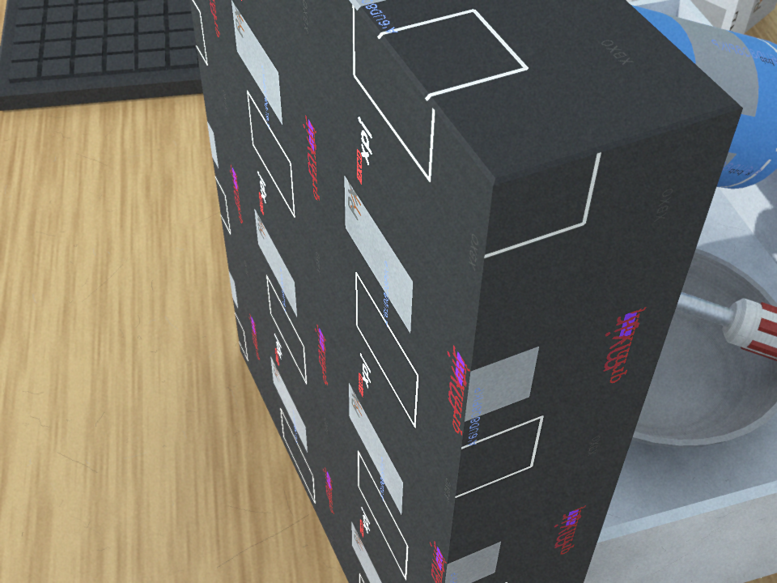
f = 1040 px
Where along the depth axis is the surface at (757, 94), counting from the camera? A rough figure will do. Answer in a sentence.
Answer:
That's 18 inches.
Checking: how far is the surface at (503, 296) from my camera right now? A rough figure will do. Answer in a sentence.
Answer:
It's about 8 inches away.
Estimate depth: the surface at (467, 408). A rough figure will do. Tell me briefly.
Answer:
9 inches or so.
The surface at (708, 455) nearer to the lens than the surface at (488, 8)?
Answer:
no
